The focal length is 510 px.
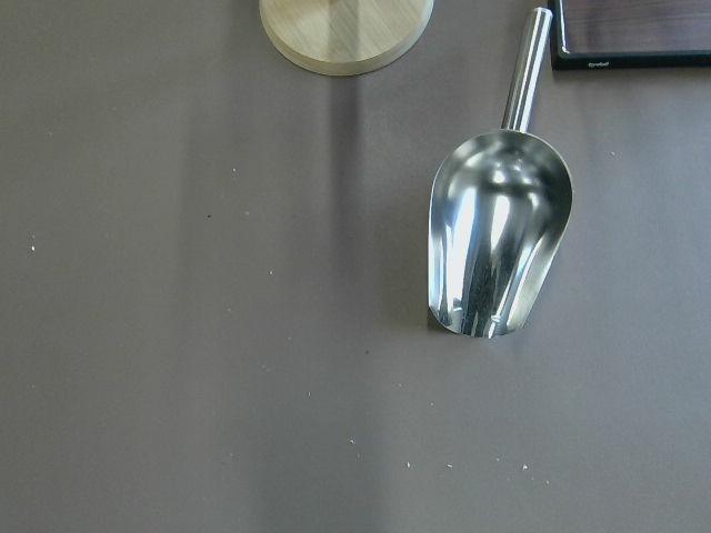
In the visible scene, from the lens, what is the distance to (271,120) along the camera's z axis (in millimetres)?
432

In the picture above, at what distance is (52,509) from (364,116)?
0.387 metres

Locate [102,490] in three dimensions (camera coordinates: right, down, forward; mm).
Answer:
(-188, 167, 380)

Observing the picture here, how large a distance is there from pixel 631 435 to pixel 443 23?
0.355 meters

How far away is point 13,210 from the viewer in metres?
0.432

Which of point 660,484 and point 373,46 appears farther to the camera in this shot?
point 373,46

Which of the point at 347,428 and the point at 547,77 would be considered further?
the point at 547,77

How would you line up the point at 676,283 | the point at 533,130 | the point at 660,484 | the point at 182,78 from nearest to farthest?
the point at 660,484
the point at 676,283
the point at 533,130
the point at 182,78

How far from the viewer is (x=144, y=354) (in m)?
0.398

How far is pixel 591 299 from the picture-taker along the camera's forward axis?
38.1 cm

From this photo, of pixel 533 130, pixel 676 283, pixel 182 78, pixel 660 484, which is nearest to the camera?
pixel 660 484

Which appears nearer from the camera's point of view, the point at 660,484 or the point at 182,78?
the point at 660,484

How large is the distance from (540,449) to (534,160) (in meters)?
0.205

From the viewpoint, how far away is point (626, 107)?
16.10 inches

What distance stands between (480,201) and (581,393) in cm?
15.6

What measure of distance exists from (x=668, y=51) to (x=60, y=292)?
520 millimetres

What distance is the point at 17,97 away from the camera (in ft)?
1.493

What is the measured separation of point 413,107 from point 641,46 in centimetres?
18.9

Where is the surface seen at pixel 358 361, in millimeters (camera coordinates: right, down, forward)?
(1, 73, 385)

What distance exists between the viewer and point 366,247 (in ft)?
1.320

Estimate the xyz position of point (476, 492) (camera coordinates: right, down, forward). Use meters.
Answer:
(0.084, 0.160, 0.360)

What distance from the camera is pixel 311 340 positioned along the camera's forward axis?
0.391 m

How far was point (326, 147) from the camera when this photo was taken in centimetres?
42.3
